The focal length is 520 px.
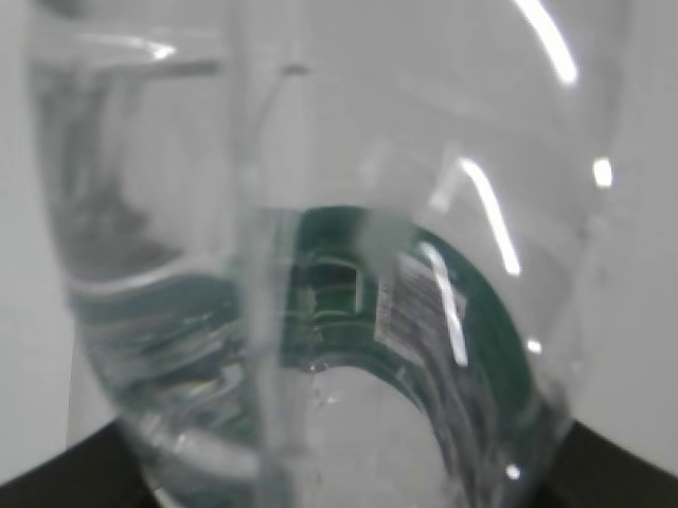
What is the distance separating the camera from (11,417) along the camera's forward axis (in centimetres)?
34.3

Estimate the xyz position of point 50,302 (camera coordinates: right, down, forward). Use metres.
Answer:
(-0.204, 0.047, 0.368)

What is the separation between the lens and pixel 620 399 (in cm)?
28.0

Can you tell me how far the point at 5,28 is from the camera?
352mm

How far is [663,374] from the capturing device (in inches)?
11.07

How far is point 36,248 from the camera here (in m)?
0.364

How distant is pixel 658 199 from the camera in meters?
0.287

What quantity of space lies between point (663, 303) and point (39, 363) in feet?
1.288

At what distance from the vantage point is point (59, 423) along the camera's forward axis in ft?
1.205

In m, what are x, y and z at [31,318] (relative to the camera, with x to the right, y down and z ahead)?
(-0.212, 0.057, 0.358)

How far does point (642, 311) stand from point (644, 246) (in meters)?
0.035

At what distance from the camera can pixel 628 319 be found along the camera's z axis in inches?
11.09

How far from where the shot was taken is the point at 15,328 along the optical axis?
1.145 ft

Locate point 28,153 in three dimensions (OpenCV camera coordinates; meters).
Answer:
(-0.216, -0.056, 0.361)
